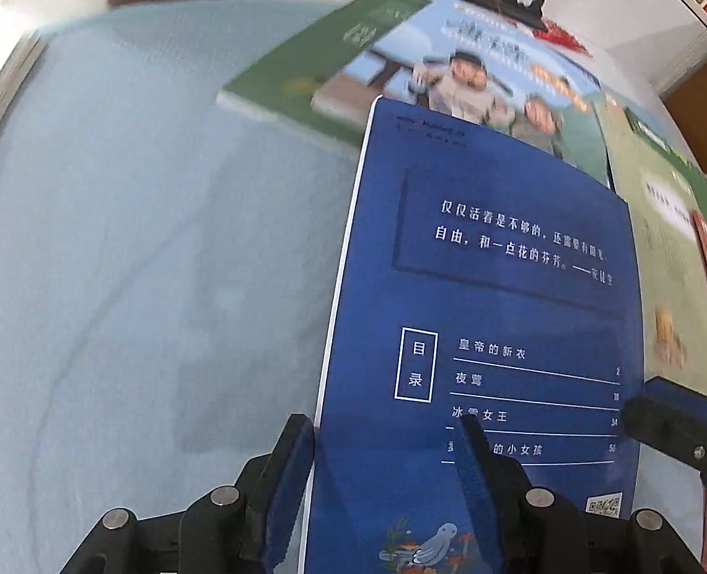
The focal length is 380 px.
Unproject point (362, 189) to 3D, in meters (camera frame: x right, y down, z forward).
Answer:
(0.003, -0.039, 0.149)

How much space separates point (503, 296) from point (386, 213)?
57 millimetres

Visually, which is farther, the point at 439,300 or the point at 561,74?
the point at 561,74

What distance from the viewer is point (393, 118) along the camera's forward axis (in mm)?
164

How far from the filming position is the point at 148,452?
0.108 meters

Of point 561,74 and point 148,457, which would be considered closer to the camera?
point 148,457

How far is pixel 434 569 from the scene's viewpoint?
105mm

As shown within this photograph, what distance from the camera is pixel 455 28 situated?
0.226 meters

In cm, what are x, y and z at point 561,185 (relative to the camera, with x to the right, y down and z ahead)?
(10.7, -5.6, 17.3)

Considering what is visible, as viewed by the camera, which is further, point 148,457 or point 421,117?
point 421,117

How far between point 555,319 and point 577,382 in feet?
0.097

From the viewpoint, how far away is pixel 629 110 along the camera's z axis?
0.288 metres

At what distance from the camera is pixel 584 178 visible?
0.181 metres

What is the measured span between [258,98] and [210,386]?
0.136 metres

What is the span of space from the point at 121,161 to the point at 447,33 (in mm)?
220

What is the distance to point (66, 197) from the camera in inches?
5.28

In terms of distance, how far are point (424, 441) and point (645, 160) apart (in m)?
0.297

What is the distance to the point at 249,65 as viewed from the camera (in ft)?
0.609

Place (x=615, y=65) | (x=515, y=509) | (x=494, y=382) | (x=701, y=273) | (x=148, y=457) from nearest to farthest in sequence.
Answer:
(x=515, y=509) → (x=148, y=457) → (x=494, y=382) → (x=701, y=273) → (x=615, y=65)

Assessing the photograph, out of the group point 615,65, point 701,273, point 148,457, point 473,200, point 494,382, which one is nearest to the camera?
point 148,457

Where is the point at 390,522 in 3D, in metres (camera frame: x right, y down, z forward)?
(0.012, 0.079, 0.111)

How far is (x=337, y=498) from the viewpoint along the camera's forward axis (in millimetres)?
111

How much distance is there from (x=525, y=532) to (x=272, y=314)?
108mm
